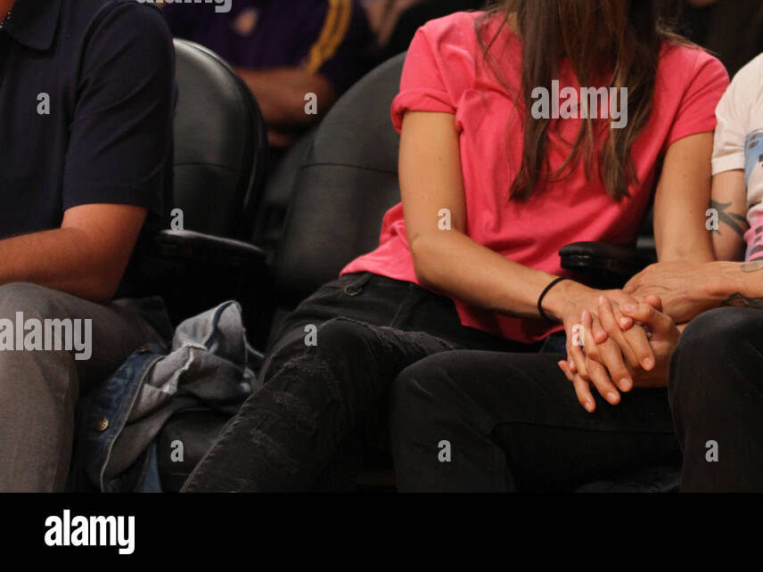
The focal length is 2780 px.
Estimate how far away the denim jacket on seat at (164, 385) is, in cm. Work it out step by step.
Edge pixels: (232, 300), (87, 491)
True size ≈ 36.1 cm
Apparent size = √((232 − 87)² + (491 − 300)²) = 240 px
Depth = focal length × true size / apparent size = 2780 × 36.1 / 240 = 418.2 cm
